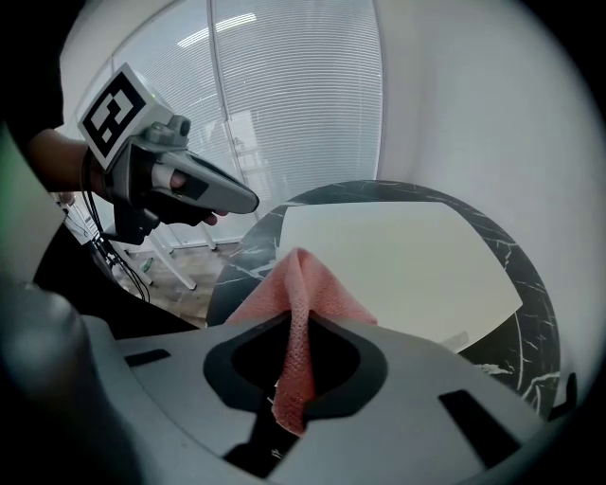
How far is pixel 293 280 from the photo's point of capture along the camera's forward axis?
11.7 cm

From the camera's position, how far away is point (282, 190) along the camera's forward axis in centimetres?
113.8

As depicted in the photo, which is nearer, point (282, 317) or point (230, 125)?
point (282, 317)

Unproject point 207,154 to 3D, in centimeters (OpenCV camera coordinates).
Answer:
(-73.5, -66.8, 88.6)

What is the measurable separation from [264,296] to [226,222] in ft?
4.578

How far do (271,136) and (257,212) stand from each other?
2.132 feet

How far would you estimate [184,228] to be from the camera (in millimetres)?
1324

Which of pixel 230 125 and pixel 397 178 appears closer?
pixel 230 125

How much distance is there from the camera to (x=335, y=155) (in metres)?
0.961

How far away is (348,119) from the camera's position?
0.790m

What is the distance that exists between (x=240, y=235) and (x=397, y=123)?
5.507 ft

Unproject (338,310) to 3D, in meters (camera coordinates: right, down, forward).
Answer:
(0.029, 0.056, 0.107)

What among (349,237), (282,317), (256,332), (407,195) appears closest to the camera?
(256,332)

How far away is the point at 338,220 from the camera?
211 millimetres

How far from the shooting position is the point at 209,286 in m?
1.059

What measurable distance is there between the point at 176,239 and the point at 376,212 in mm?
2065

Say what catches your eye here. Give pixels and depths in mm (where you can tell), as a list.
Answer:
- board (398, 261)
- cloth (298, 294): 108 mm

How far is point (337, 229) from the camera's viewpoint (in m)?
0.192
